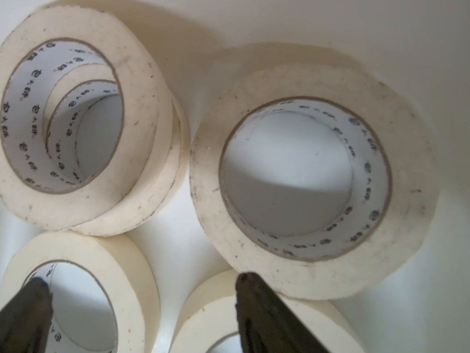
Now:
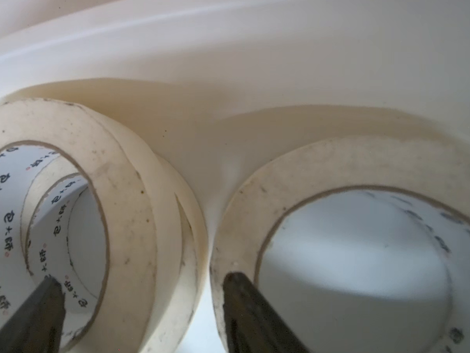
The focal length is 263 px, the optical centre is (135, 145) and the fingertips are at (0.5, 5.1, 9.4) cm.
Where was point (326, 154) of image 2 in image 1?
[283, 73]
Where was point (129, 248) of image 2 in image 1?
[138, 114]
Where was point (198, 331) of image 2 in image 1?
[172, 211]
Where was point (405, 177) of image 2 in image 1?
[330, 91]
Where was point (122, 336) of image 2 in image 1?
[128, 171]
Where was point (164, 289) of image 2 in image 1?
[159, 150]
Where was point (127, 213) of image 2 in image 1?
[139, 91]
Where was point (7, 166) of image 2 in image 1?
[42, 62]
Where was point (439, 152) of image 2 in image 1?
[355, 76]
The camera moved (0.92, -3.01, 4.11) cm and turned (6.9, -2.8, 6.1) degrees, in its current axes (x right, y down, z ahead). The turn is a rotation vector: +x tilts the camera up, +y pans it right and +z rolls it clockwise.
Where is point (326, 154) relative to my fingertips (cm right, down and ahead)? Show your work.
In image 1: (283, 73)
Lens distortion: small, but non-square pixels can throw off triangulation
Estimated depth ≈ 10.3 cm
Right of the camera = (x - centre x) * depth / focal length = (326 - 135) * 10.3 / 263 = 7.5 cm
Down from the camera = (y - centre y) * depth / focal length = (154 - 145) * 10.3 / 263 = 0.4 cm
From the fingertips = (right, down, depth) - fingertips = (7.5, 0.4, 10.3) - (0.5, 5.1, 9.4) = (7.0, -4.7, 0.9) cm
Between the fingers? no
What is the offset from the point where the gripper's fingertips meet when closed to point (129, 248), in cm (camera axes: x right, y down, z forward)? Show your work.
In image 1: (138, 114)
Lens distortion: small, but non-square pixels can throw off triangulation
Estimated depth ≈ 8.8 cm
Right of the camera ≈ -0.2 cm
Down from the camera ≈ 3.2 cm
From the fingertips = (right, down, depth) - fingertips = (-0.2, 3.2, 8.8) - (0.5, 5.1, 9.4) = (-0.7, -1.9, -0.6) cm
Between the fingers? no
